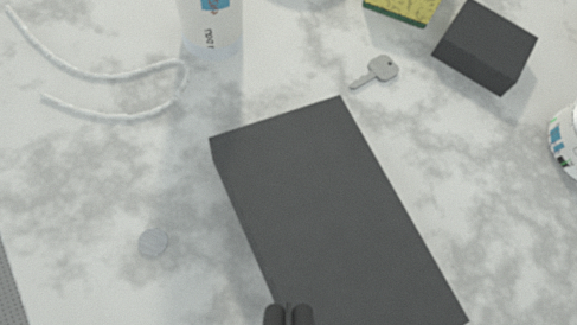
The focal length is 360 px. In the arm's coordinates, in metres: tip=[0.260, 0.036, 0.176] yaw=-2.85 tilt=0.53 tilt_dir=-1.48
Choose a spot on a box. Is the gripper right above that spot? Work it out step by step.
Box: at (335, 236)
Spot straight below the gripper: (271, 320)
Offset right in the picture ≈ 0.037 m
Offset up in the picture ≈ 0.050 m
Picture right, in the arm's axes = (cos(yaw), sin(yaw)) = (cos(-2.85), sin(-2.85)) = (-0.958, -0.287)
Picture up, in the arm's axes = (-sin(yaw), cos(yaw)) = (0.287, -0.958)
Move = offset right × picture right + offset up × picture up = 0.037 × (-0.958, -0.287) + 0.050 × (0.287, -0.958) = (-0.021, -0.059) m
Target = tip + move = (0.260, 0.036) + (-0.021, -0.059) = (0.239, -0.023) m
Length of the move = √((-0.021)² + (-0.059)²) = 0.063 m
Lined up (within 0.02 m)? 0.063 ≥ 0.02, so no
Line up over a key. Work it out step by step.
Key: at (378, 71)
Spot straight below the gripper: (271, 320)
Offset right in the picture ≈ 0.089 m
Offset up in the picture ≈ 0.211 m
Picture right, in the arm's axes = (cos(yaw), sin(yaw)) = (cos(-2.85), sin(-2.85)) = (-0.958, -0.287)
Picture up, in the arm's axes = (-sin(yaw), cos(yaw)) = (0.287, -0.958)
Move = offset right × picture right + offset up × picture up = 0.089 × (-0.958, -0.287) + 0.211 × (0.287, -0.958) = (-0.025, -0.228) m
Target = tip + move = (0.260, 0.036) + (-0.025, -0.228) = (0.235, -0.192) m
Length of the move = √((-0.025)² + (-0.228)²) = 0.229 m
Lined up to begin with (within 0.02 m)? 0.229 ≥ 0.02, so no
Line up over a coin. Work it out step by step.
Coin: at (153, 241)
Spot straight below the gripper: (271, 320)
Offset right in the picture ≈ -0.083 m
Offset up in the picture ≈ 0.050 m
Picture right, in the arm's axes = (cos(yaw), sin(yaw)) = (cos(-2.85), sin(-2.85)) = (-0.958, -0.287)
Picture up, in the arm's axes = (-sin(yaw), cos(yaw)) = (0.287, -0.958)
Move = offset right × picture right + offset up × picture up = -0.083 × (-0.958, -0.287) + 0.050 × (0.287, -0.958) = (0.094, -0.024) m
Target = tip + move = (0.260, 0.036) + (0.094, -0.024) = (0.354, 0.012) m
Length of the move = √(0.094² + (-0.024)²) = 0.097 m
Lined up to begin with (within 0.02 m)? 0.097 ≥ 0.02, so no
